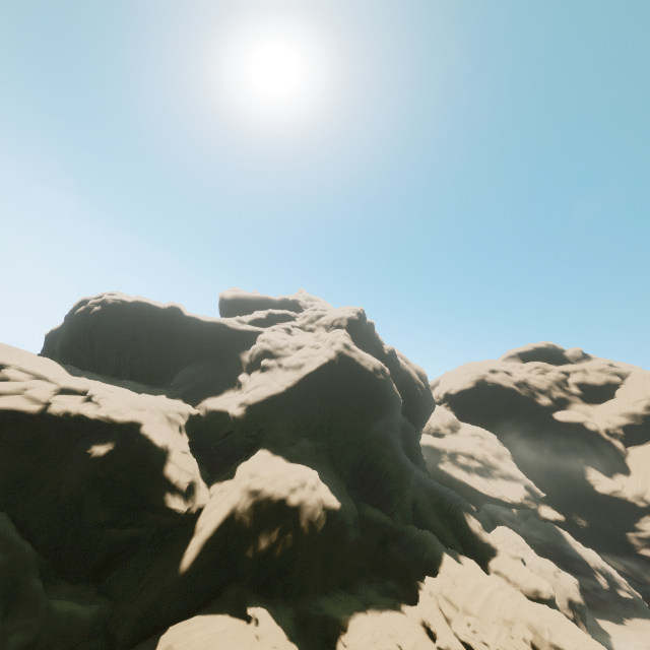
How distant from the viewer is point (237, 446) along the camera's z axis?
31344mm

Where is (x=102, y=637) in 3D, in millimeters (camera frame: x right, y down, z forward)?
(-13086, 18333, 19078)

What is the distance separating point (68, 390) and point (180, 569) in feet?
56.3

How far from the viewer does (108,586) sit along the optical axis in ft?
76.1

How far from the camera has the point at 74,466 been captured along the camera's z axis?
24.3 m

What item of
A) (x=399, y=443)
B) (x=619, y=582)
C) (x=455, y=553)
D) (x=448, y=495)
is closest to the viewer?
(x=455, y=553)

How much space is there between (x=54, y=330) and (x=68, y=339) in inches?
392

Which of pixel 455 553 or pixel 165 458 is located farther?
pixel 455 553

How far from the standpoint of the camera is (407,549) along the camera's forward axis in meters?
30.5

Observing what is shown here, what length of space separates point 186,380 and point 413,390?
140 ft

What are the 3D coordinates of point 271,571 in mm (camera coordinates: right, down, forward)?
(-3653, 16873, 22266)

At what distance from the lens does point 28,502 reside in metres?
23.0

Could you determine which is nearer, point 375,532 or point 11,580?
point 11,580

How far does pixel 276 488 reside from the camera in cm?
2586

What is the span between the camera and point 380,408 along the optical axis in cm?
4128

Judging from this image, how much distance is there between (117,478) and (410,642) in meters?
21.8

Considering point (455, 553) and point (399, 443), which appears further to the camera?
point (399, 443)

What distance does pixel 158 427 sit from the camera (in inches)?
1013

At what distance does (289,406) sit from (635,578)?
104 meters

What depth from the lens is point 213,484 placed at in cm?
2833

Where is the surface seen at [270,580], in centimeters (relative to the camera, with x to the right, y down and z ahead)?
(-372, 1749, 2225)

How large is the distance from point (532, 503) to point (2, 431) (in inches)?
3507

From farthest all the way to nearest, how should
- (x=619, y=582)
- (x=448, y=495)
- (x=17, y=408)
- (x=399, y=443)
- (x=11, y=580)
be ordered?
(x=619, y=582), (x=448, y=495), (x=399, y=443), (x=17, y=408), (x=11, y=580)
